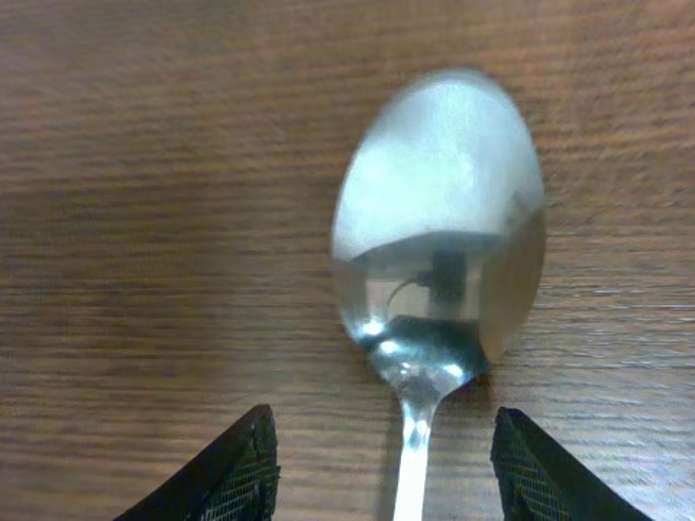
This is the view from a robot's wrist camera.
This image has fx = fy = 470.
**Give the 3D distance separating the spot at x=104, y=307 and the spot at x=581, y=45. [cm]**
Around 12.6 cm.

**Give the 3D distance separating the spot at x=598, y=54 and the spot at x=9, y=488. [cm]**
Around 18.1 cm.

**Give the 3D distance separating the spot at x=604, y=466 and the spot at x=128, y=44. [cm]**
Around 14.6 cm.

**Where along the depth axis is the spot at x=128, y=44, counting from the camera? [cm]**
Somewhere near 11.4 cm.

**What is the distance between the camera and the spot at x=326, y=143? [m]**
0.106 m or so.

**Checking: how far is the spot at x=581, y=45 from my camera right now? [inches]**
3.6 in, roughly.

